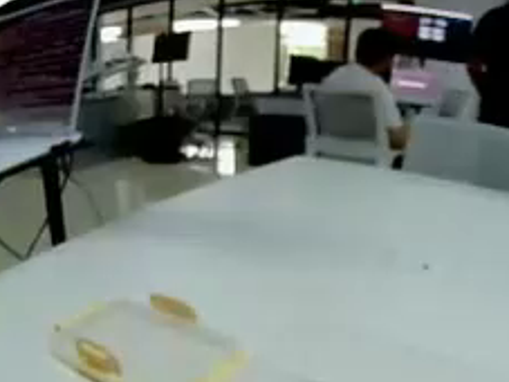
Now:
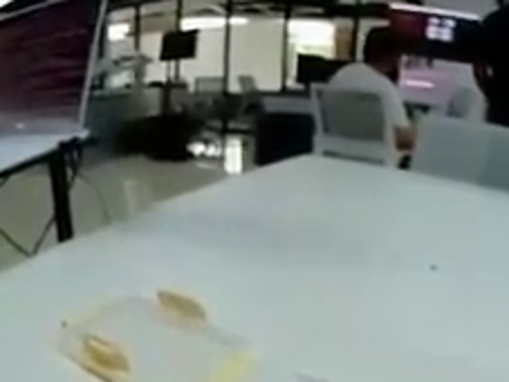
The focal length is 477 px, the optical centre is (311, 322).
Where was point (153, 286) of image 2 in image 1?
[146, 289]
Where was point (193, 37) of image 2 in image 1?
[186, 39]
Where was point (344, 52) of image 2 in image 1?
[336, 53]
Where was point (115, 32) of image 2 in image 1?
[107, 35]
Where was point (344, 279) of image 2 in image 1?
[336, 280]
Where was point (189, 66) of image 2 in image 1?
[182, 68]
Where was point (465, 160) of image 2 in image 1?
[458, 160]
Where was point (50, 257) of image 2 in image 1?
[43, 261]
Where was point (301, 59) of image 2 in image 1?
[294, 60]
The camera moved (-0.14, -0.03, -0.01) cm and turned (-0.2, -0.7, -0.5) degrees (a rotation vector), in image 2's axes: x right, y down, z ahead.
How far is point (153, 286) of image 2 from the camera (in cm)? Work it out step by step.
In image 1: (146, 289)
Lens distortion: too large to triangulate
Estimated depth ≈ 51.8 cm
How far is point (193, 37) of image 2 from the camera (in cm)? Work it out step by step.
In image 1: (186, 39)
Lens distortion: too large to triangulate
Estimated depth ≈ 457.9 cm
